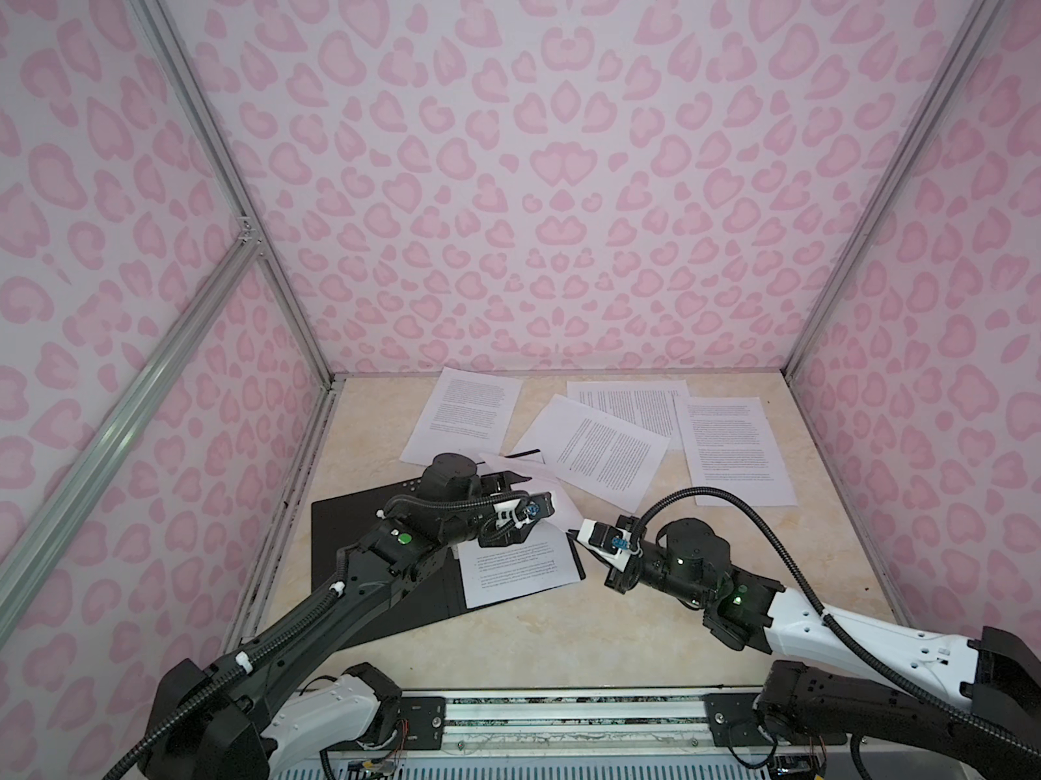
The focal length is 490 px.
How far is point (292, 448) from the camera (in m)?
1.131
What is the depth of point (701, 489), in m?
0.568
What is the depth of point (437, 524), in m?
0.590
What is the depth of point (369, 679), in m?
0.657
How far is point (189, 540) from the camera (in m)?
0.804
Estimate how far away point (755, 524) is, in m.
0.576
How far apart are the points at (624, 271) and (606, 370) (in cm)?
28.5
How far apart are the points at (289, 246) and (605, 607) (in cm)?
94.0
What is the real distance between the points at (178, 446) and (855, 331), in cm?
130.8
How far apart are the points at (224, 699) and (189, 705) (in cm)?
3.7
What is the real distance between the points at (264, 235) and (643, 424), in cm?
88.7
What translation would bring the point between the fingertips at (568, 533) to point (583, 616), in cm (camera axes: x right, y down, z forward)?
3.4, 17.7, 12.5
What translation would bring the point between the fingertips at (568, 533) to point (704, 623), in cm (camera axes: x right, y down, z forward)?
16.0, 8.2, -12.6
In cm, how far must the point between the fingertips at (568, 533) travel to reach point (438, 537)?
22.1
